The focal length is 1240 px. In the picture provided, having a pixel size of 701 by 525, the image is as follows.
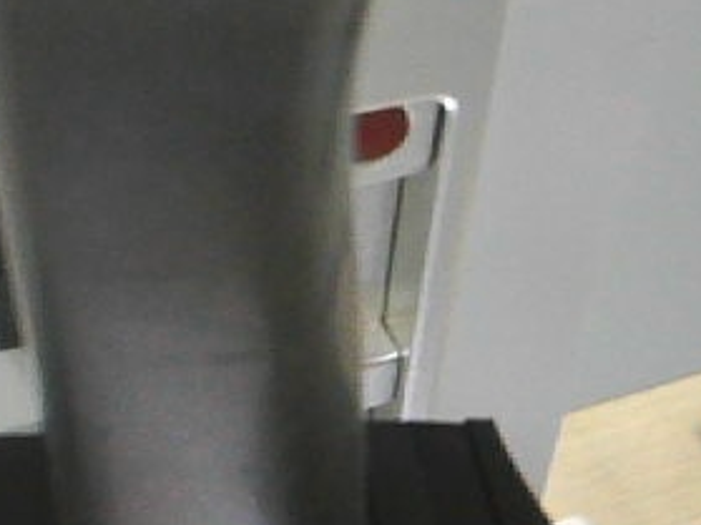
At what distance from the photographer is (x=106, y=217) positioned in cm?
7.3

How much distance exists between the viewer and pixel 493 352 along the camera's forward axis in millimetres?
275

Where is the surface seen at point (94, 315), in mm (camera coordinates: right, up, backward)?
(-16, -3, -77)

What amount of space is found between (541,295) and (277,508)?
0.640 feet

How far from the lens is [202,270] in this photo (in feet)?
0.251

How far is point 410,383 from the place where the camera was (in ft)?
0.882

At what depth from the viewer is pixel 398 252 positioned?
25.0 cm

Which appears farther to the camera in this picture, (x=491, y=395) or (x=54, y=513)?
(x=491, y=395)

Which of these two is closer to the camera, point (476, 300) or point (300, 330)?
point (300, 330)

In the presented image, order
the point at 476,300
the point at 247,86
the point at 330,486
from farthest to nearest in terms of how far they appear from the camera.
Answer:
the point at 476,300, the point at 330,486, the point at 247,86

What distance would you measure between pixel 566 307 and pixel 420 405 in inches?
1.53

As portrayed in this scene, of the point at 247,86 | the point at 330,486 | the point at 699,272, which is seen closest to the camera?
the point at 247,86

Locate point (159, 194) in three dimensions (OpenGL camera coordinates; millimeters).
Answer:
(-11, 4, -73)

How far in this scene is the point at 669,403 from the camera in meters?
1.357

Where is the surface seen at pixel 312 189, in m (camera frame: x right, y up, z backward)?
(-0.002, 0.004, -0.075)

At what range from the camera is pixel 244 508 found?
0.088 meters

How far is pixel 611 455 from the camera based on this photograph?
128.6 centimetres

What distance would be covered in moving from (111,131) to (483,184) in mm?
218

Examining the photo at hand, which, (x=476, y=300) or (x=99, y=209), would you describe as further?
(x=476, y=300)

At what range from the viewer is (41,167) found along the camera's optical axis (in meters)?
0.071

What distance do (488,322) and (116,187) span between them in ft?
0.685
